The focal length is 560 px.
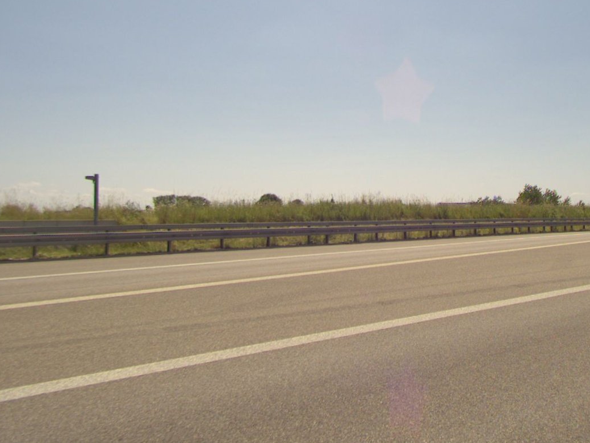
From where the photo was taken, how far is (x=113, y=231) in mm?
17919

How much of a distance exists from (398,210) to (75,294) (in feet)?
76.6

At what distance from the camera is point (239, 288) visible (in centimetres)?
955

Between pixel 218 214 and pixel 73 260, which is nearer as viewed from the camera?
pixel 73 260

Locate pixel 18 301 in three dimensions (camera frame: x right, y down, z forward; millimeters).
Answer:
(-3936, 1090, 8691)

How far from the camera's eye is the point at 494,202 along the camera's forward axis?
37.8 metres

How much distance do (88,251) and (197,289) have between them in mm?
9471

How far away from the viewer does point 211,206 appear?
78.5 feet

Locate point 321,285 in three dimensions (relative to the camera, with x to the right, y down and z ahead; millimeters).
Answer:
(479, 1062, 9861)

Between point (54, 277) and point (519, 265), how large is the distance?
32.2 ft

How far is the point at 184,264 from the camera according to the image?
14183mm

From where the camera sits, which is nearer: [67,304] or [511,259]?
[67,304]

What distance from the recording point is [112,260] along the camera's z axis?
1577cm

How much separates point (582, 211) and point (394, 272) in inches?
1542

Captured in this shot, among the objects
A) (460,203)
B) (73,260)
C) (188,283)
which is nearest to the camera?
(188,283)

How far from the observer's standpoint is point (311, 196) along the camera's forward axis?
89.7ft

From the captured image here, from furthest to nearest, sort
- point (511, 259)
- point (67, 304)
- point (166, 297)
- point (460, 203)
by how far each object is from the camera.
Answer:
point (460, 203)
point (511, 259)
point (166, 297)
point (67, 304)

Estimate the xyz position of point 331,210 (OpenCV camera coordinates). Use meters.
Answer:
(1.81, -0.51, 27.43)

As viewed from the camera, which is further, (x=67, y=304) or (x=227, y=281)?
(x=227, y=281)

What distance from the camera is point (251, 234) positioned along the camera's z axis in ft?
68.6

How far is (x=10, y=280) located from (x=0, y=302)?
2.98 metres

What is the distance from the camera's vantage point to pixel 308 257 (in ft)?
50.4

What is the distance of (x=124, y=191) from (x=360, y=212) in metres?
11.9
